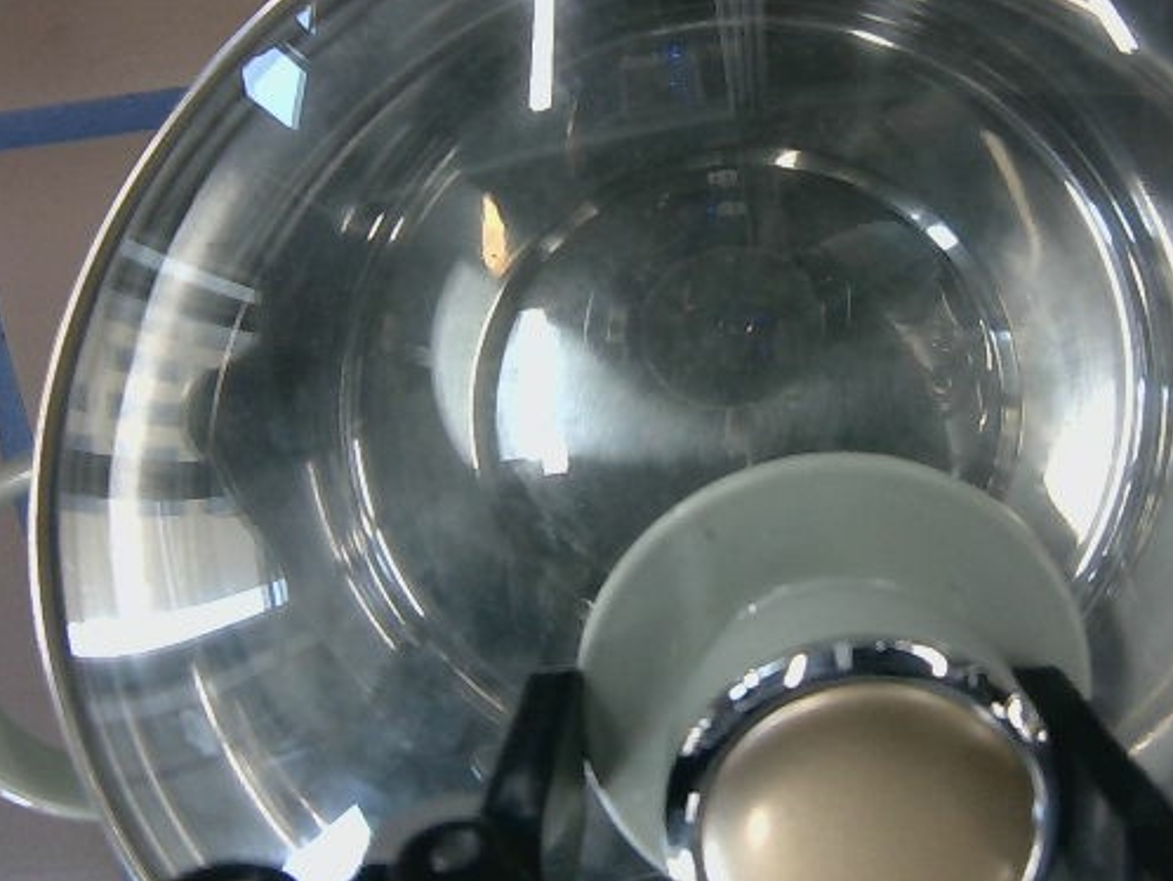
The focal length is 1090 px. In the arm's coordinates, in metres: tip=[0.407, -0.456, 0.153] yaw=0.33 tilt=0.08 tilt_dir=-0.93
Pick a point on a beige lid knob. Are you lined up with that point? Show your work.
Beige lid knob: pixel (877, 778)
Where the gripper would land: (749, 471)
Error right in the picture ≈ 0.006 m
Error up in the picture ≈ 0.015 m (measured parallel to the ground, though from here the point appears below the landing spot)
Picture right, in the arm's axes = (cos(yaw), sin(yaw)) = (cos(0.33), sin(0.33)) = (0.946, 0.324)
Picture up, in the arm's axes = (-sin(yaw), cos(yaw)) = (-0.324, 0.946)
Move = error right × picture right + error up × picture up = 0.006 × (0.946, 0.324) + 0.015 × (-0.324, 0.946) = (0.001, 0.016) m
Target = tip + move = (0.407, -0.456) + (0.001, 0.016) = (0.408, -0.440) m
Length of the move = √(0.001² + 0.016²) = 0.016 m
Lined up (within 0.02 m)? 0.016 < 0.02, so yes
